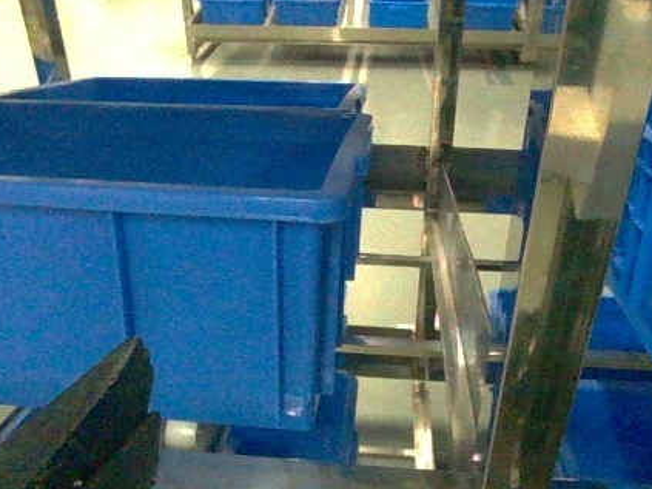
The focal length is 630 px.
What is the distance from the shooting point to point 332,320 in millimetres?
427

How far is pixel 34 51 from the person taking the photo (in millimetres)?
1017

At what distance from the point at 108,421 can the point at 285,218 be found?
279 millimetres

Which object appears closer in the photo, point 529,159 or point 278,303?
point 529,159

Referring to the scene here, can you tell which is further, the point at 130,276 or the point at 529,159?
the point at 130,276

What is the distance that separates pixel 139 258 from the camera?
1.310 ft

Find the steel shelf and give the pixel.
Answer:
(594,147)

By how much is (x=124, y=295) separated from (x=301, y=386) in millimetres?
131

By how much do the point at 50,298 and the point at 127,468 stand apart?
363 mm

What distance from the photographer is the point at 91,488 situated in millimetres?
85

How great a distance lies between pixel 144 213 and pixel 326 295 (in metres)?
0.12

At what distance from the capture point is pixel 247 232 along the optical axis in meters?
0.38

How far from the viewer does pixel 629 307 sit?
55.9 cm

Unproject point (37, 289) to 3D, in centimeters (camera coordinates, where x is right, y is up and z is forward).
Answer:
(-18.9, -2.9, 42.0)

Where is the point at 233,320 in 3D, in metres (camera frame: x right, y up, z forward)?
(-0.059, -0.048, 0.407)

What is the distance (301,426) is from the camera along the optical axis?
0.43 meters

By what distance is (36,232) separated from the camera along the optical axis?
0.40 metres

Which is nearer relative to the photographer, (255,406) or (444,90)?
(255,406)
